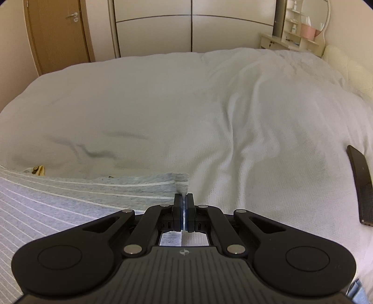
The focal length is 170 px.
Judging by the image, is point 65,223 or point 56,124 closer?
point 65,223

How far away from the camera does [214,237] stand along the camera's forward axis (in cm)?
7.1

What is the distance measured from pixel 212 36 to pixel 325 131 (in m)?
1.674

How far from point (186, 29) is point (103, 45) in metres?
0.881

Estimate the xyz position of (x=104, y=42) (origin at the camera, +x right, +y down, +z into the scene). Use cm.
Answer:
(-85.2, -122.5, 137.9)

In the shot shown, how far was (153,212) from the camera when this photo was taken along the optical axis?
91 mm

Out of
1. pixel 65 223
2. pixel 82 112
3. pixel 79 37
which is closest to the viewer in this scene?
pixel 65 223

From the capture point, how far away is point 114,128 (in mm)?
386

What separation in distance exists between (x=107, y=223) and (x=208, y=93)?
45.1cm

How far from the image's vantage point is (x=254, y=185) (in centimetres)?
25.5

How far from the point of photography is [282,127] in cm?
29.3

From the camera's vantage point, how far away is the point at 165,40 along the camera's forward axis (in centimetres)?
145.4

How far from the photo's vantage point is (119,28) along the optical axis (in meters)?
1.291

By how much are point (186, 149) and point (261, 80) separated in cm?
28.0

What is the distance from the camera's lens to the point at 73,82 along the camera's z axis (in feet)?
2.013

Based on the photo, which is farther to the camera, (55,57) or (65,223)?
(55,57)

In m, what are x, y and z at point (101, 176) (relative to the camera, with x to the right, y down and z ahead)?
(-0.160, 0.031, 0.302)
